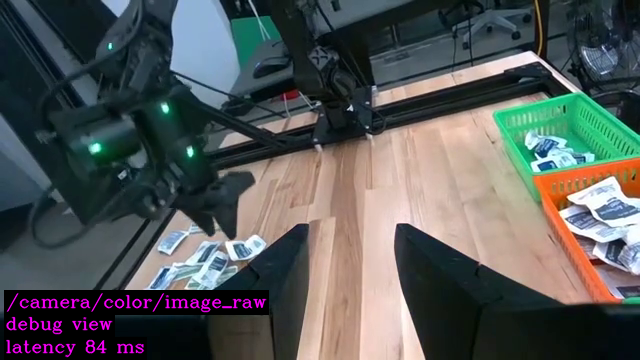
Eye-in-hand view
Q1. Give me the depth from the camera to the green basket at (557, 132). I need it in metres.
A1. 0.453

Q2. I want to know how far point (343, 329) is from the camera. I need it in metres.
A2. 0.346

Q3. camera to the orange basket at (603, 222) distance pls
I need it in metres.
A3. 0.304

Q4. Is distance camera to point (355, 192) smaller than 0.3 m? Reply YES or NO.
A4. NO

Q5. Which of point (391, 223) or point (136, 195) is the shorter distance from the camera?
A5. point (136, 195)

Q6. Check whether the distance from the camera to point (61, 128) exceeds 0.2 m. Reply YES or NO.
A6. YES

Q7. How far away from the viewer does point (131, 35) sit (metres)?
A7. 0.344

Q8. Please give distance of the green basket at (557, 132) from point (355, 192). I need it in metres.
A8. 0.301

